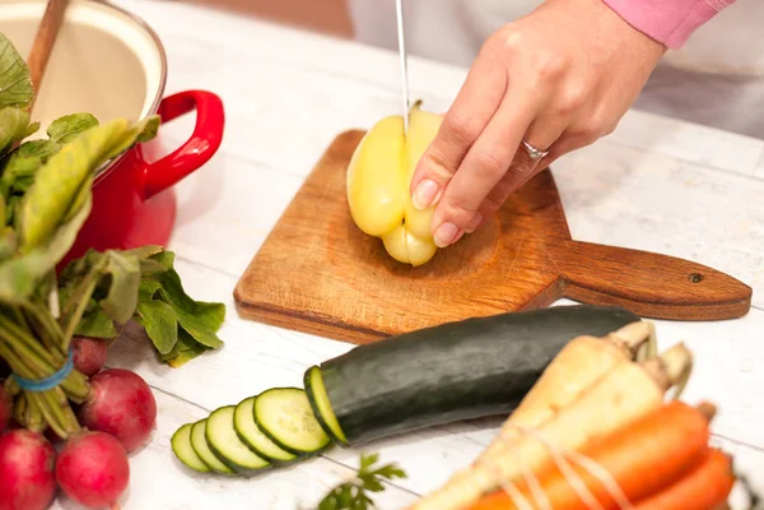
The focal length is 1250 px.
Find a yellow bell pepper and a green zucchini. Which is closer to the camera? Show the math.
Yellow bell pepper: at (392, 185), depth ~ 73.7 cm
Green zucchini: at (447, 371), depth ~ 65.2 cm
Compare the depths: 65.2 < 73.7
Closer to the camera: green zucchini
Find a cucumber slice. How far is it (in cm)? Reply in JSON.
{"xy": [322, 406], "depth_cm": 65.2}
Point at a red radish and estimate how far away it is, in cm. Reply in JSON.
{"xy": [120, 407], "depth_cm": 64.9}
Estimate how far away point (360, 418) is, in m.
0.650
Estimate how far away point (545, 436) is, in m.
0.591
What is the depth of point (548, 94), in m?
0.681
